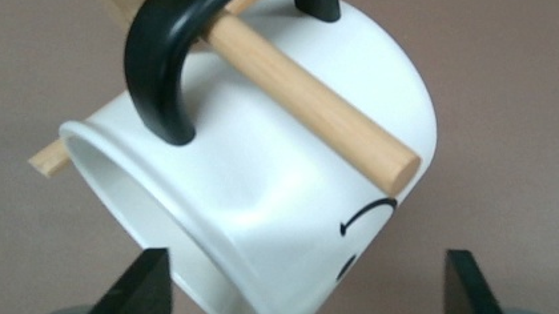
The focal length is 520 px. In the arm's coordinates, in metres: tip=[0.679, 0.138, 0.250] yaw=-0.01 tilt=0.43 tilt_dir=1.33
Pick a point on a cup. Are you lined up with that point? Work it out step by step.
Cup: pixel (294, 161)
Spot straight below the gripper: (307, 281)
Gap right in the image ≈ -0.005 m
Gap up in the image ≈ 0.031 m
Image right, in the arm's axes = (cos(yaw), sin(yaw)) = (cos(-0.01), sin(-0.01)) = (1.000, -0.010)
Image up, in the arm's axes = (-sin(yaw), cos(yaw)) = (0.010, 1.000)
Move = gap right * image right + gap up * image up = -0.005 * (1.000, -0.010) + 0.031 * (0.010, 1.000) = (-0.005, 0.031) m
Target = tip + move = (0.679, 0.138) + (-0.005, 0.031) = (0.674, 0.169) m
Distance to move = sqrt((-0.005)^2 + 0.031^2) = 0.031 m
Lined up (within 0.02 m)? 0.031 >= 0.02, so no
